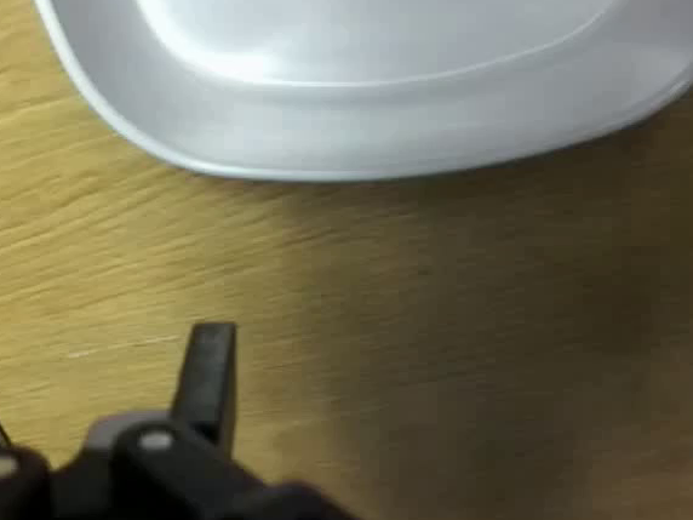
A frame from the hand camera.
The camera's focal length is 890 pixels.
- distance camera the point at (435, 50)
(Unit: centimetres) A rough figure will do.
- 27 cm
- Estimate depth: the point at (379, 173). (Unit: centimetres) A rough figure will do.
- 22 cm
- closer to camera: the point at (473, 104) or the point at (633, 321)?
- The point at (473, 104)
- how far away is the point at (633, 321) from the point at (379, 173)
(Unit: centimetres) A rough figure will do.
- 13 cm
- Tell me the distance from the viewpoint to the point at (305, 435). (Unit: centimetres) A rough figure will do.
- 33 cm
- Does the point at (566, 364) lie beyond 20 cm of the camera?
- Yes
